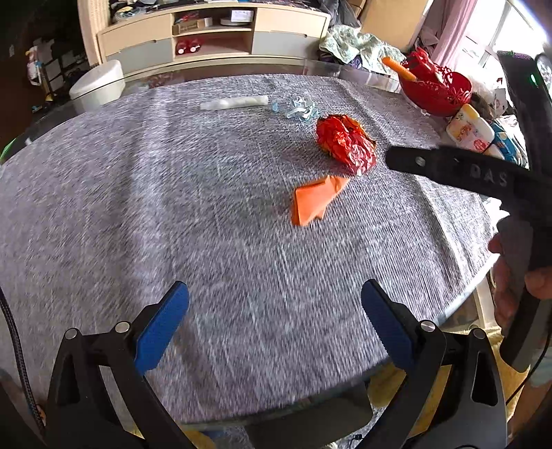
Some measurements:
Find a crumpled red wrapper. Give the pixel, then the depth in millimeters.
347,143, 191 mm
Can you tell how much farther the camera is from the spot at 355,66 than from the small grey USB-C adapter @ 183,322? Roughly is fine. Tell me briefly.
I don't see the small grey USB-C adapter anywhere in the frame.
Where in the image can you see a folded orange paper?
316,200
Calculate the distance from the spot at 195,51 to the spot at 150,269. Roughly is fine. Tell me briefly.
Around 1501 mm, point to point.
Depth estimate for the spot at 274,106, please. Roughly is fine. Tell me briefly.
Maybe 235 mm.
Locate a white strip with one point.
234,102
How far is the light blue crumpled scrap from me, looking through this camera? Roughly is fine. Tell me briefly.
The depth is 228 mm.
